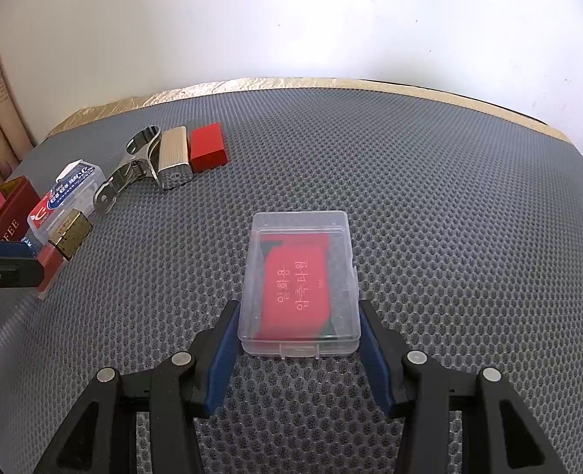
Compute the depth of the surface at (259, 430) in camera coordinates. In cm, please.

9.0

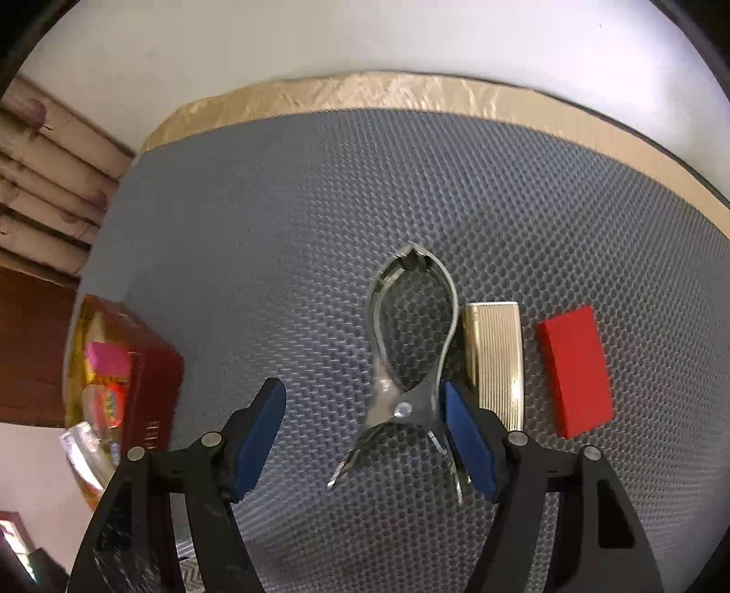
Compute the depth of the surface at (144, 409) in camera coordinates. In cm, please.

14.5

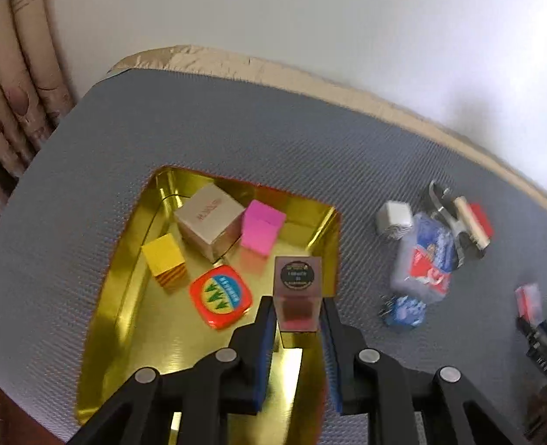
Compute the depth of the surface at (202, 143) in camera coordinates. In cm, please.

32.7

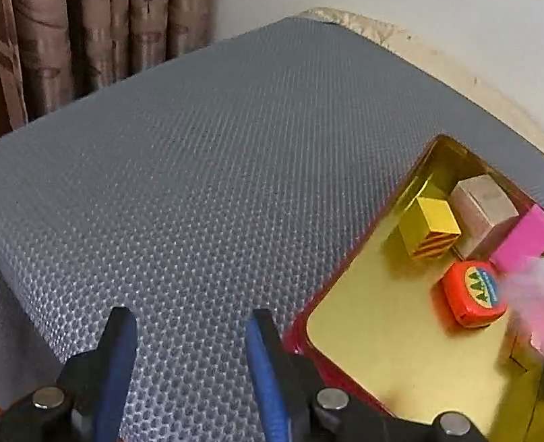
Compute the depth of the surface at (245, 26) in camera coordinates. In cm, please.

75.6

